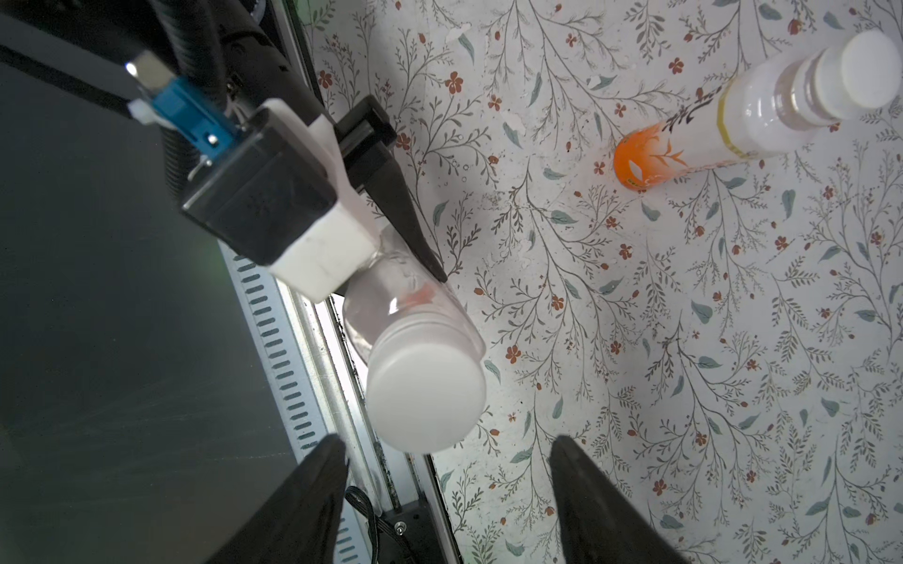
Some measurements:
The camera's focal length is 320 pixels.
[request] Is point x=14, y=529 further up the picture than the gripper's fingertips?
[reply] nope
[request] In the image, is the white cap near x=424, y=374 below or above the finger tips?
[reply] above
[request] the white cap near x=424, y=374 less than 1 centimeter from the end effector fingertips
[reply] nope
